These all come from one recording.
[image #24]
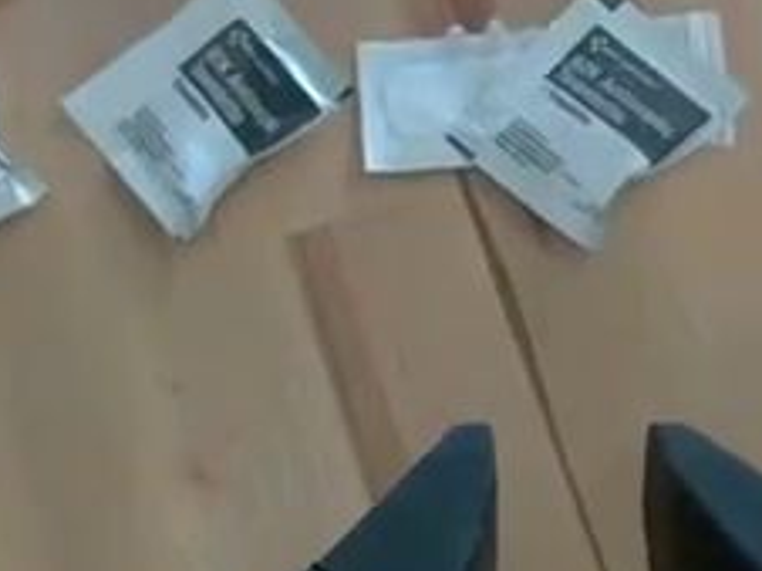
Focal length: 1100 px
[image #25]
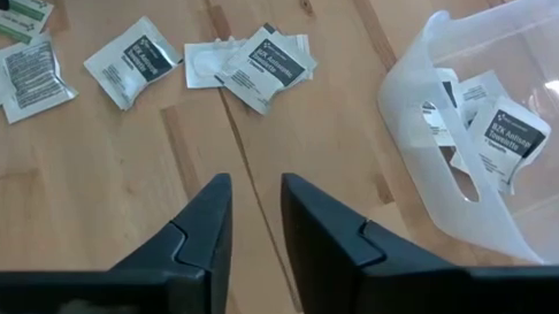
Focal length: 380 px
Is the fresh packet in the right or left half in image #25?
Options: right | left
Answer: left
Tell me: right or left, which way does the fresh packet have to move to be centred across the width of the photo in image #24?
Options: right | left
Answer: right
